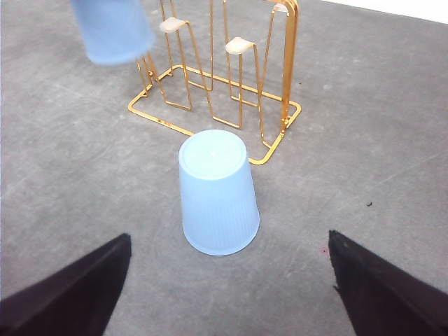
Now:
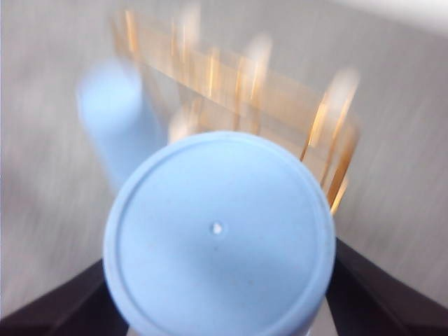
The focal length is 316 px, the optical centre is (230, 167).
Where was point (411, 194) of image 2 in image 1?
[357, 100]
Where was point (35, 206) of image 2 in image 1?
[34, 128]
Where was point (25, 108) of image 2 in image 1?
[23, 65]
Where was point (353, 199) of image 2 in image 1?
[311, 106]
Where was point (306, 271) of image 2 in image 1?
moved
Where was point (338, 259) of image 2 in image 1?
on the gripper
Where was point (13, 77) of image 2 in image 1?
[11, 45]
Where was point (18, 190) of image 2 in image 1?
[18, 119]
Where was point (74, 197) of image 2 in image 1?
[71, 120]
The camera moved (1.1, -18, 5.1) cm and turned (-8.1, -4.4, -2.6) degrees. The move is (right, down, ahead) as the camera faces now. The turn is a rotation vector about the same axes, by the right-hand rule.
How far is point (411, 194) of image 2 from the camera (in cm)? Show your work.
In image 1: (357, 100)
Lens distortion: small
Without the rotation = (357, 100) rotated by (8.1, 4.4, 2.6) degrees = (396, 55)
Parallax in y = 55 - 194 = -139 px
Pixels from centre = 55 - 167 = -112 px
Depth = (focal length * move down - pixels from centre * move ahead) / parallax = (316 * (-18) - (-112) * 5.1) / (-139) = (-5688 - (-571.2)) / (-139) = -5116.8 / (-139) = 36.8 cm
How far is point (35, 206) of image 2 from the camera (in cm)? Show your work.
In image 1: (34, 128)
Lens distortion: small
Without the rotation = (34, 128) rotated by (8.1, 4.4, 2.6) degrees = (64, 76)
Parallax in y = 76 - 206 = -130 px
Pixels from centre = 76 - 167 = -91 px
Depth = (focal length * move down - pixels from centre * move ahead) / parallax = (316 * (-18) - (-91) * 5.1) / (-130) = (-5688 - (-464.1)) / (-130) = -5223.9 / (-130) = 40.2 cm
